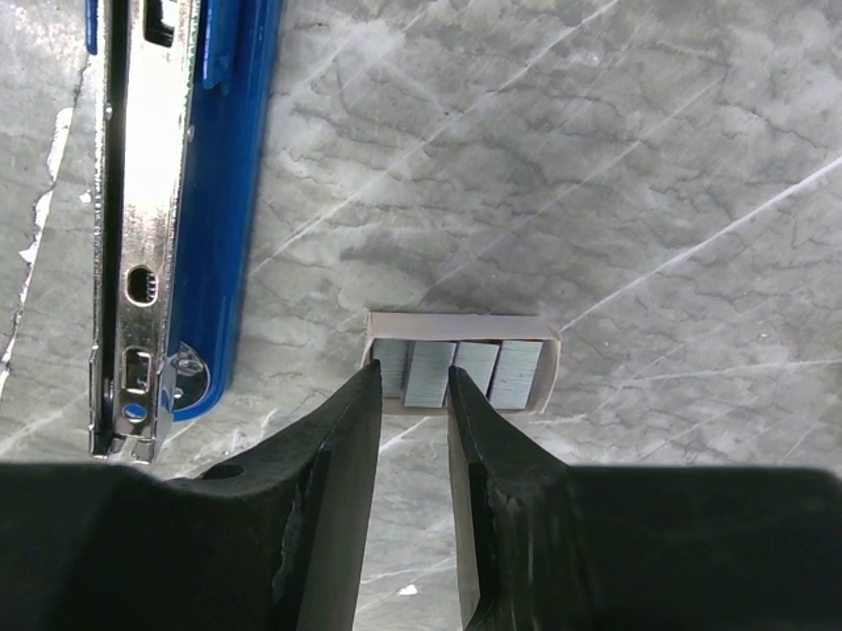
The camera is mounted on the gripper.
Which of these is closer to the viewer: the staples located at (513, 375) or the stapler located at (230, 158)?
Out of the staples located at (513, 375) and the stapler located at (230, 158), closest to the camera is the stapler.
Grasp planning: width of the staples located at (513, 375) in millimeters?
To fit around the staples located at (513, 375), the fingers should spread 12 millimeters.
depth from camera for the desk located at (658, 158)
(Unit: millimeters)
The desk located at (658, 158) lies at roughly 139 millimeters from the camera.
What is the direct line distance between the staples located at (513, 375) and the desk located at (658, 158) in millimeters?
Taking depth into account, the staples located at (513, 375) and the desk located at (658, 158) are 73 millimeters apart.
